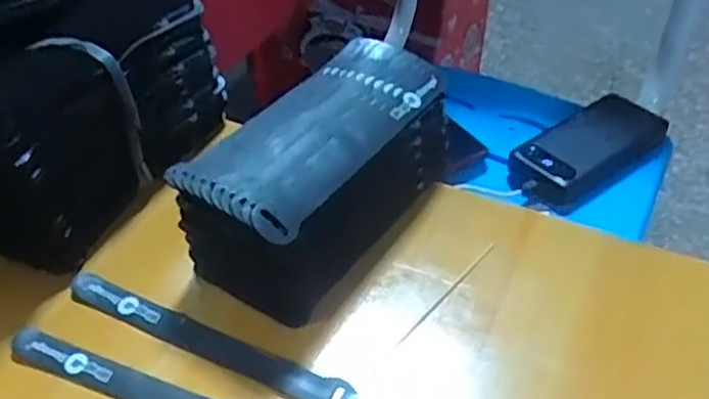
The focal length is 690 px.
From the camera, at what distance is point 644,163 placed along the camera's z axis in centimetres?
73.0

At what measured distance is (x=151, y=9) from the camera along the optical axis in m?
0.570

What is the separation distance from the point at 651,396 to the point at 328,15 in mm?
1148

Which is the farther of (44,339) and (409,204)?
(409,204)

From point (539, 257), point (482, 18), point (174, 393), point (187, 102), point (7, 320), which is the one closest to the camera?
point (174, 393)

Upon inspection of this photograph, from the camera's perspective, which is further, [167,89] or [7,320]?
[167,89]

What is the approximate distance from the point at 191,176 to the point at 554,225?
0.262 meters

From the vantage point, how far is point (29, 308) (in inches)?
17.78

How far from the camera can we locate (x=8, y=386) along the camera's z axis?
416 mm

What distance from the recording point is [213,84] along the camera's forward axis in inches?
23.85

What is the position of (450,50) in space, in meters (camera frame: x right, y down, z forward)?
(0.205, -0.318, 1.478)

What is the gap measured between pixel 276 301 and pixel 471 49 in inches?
55.20

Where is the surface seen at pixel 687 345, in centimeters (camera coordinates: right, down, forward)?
(25.7, 11.2, 53.3)

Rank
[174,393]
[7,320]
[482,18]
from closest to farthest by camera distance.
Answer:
[174,393]
[7,320]
[482,18]

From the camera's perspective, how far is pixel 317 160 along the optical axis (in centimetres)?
43.1

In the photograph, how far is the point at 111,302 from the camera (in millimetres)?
456

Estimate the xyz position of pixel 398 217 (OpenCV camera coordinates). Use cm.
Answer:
(3.2, 1.3, 49.7)

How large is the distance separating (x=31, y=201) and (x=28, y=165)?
25mm

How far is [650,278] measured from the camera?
0.504 metres

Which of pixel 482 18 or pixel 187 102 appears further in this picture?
pixel 482 18

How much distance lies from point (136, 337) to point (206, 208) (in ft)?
0.328

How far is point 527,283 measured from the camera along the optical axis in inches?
20.90

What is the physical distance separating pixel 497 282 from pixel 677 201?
1.023 meters
